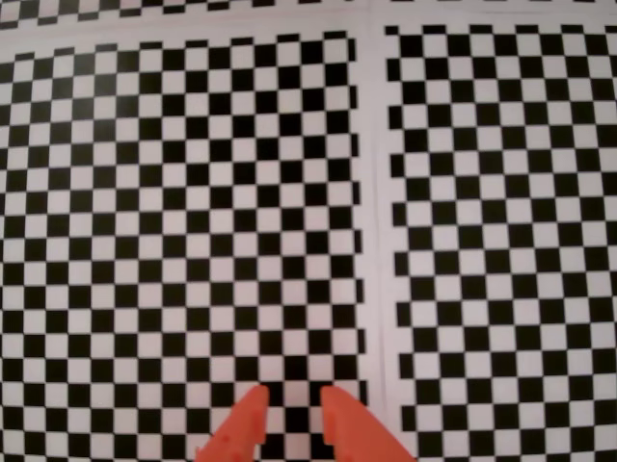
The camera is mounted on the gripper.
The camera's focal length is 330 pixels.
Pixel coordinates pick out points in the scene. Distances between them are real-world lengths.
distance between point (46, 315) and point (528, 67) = 16.7 centimetres
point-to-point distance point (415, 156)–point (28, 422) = 14.7 centimetres
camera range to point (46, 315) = 10.4 centimetres
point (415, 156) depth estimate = 10.2 centimetres
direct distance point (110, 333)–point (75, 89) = 7.7 centimetres
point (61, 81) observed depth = 10.5 centimetres
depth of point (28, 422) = 10.3 centimetres
